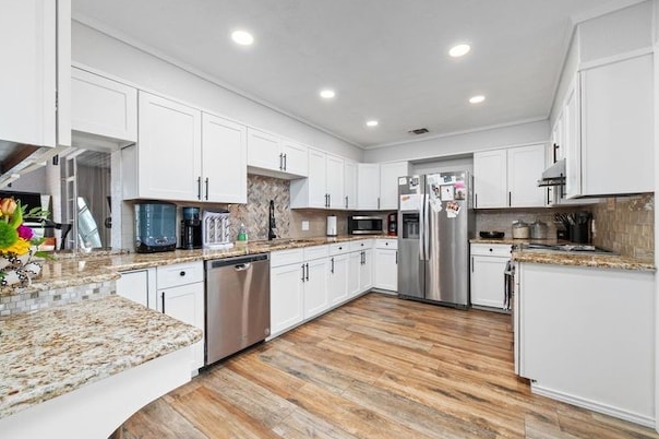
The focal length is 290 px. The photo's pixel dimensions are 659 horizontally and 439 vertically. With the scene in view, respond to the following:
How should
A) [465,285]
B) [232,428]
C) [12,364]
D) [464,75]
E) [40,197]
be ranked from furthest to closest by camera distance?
[465,285] > [464,75] > [40,197] > [232,428] > [12,364]

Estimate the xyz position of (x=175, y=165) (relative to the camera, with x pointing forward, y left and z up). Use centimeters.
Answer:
(237, 126, 44)

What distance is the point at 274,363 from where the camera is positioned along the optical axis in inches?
93.2

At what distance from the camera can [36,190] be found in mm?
2064

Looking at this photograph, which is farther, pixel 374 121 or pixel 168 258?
pixel 374 121

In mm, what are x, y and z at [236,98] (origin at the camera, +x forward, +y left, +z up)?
(2968, 958, 1243)

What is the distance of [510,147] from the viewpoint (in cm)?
385

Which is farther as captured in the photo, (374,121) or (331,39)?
(374,121)

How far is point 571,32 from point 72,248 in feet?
12.9

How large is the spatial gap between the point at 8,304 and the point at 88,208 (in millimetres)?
1466

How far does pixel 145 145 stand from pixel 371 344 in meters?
2.53

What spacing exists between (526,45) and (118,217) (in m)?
3.47

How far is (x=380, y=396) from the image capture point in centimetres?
193

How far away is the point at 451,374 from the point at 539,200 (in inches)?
106

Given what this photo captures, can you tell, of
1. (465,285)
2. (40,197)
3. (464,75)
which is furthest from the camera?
(465,285)

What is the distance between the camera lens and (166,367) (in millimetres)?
787

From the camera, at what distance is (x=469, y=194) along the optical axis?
3.78 m

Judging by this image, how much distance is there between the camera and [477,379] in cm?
211

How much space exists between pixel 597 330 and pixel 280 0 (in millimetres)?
2807

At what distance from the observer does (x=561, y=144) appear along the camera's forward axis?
8.14 feet

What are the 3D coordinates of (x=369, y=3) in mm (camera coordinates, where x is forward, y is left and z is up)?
(1773, -249, 1339)

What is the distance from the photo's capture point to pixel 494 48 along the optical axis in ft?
7.33

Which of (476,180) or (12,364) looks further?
(476,180)
